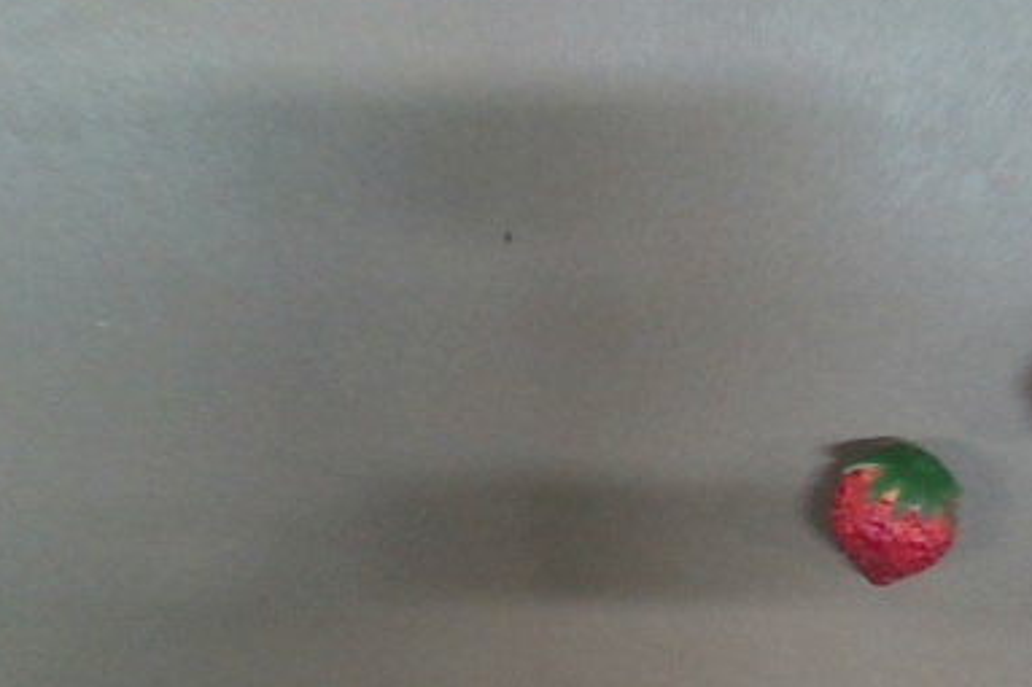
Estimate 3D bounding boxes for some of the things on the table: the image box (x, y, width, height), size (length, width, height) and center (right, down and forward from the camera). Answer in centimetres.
1. red strawberry: [830, 442, 129, 143], [3.1, 3.0, 2.2], [9.4, 4.0, 25.1] cm

